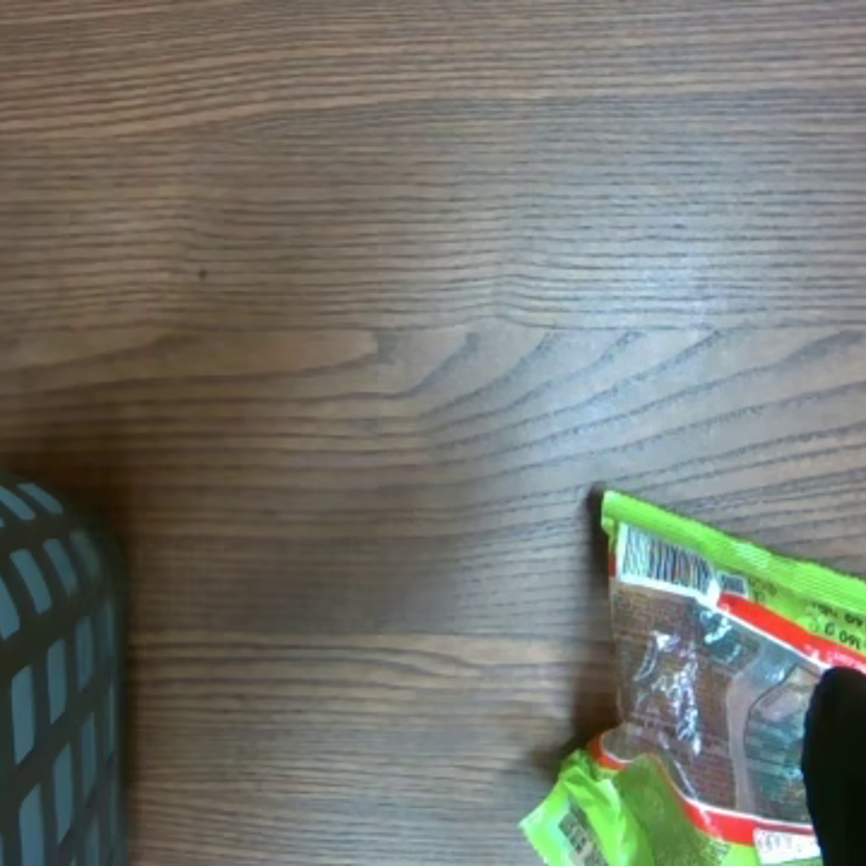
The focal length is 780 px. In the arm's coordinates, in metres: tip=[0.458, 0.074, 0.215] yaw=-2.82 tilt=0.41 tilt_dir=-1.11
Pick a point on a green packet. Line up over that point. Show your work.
Green packet: at (739, 617)
Spot straight below the gripper: (410, 493)
Gap right in the picture ≈ 0.118 m
Gap up in the picture ≈ -0.036 m
Picture right, in the arm's axes = (cos(yaw), sin(yaw)) = (cos(-2.82), sin(-2.82)) = (-0.949, -0.316)
Picture up, in the arm's axes = (-sin(yaw), cos(yaw)) = (0.316, -0.949)
Move = gap right · picture right + gap up · picture up = 0.118 · (-0.949, -0.316) + (-0.036) · (0.316, -0.949) = (-0.123, -0.003) m
Target = tip + move = (0.458, 0.074) + (-0.123, -0.003) = (0.335, 0.071) m
Length of the move = √((-0.123)² + (-0.003)²) = 0.123 m
Lined up already (within 0.02 m)? 0.123 ≥ 0.02, so no
